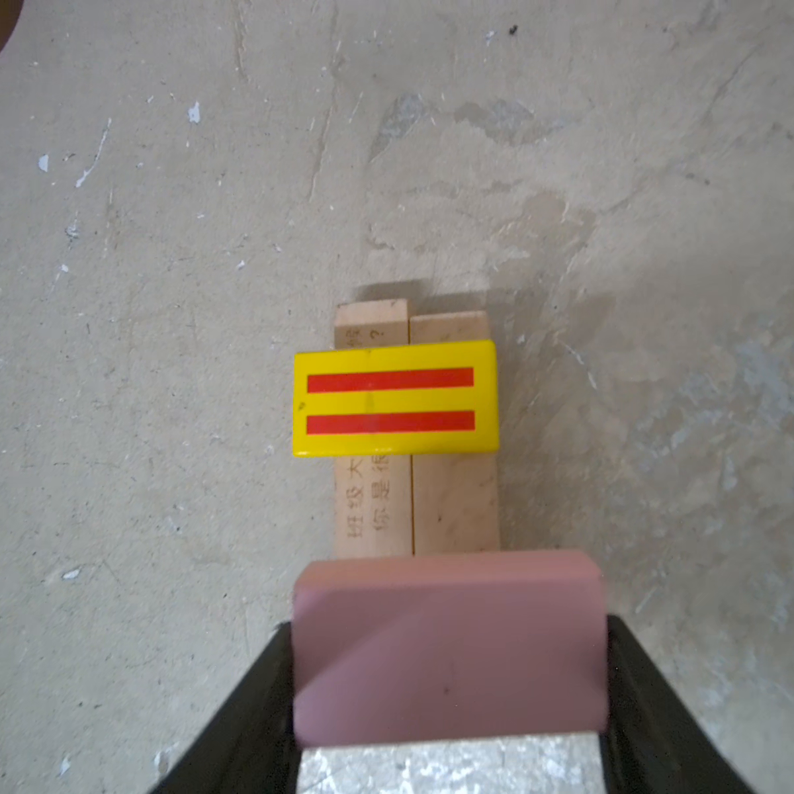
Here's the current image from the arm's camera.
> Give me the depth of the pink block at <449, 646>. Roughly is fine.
0.08 meters
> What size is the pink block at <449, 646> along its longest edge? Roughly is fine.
0.06 meters
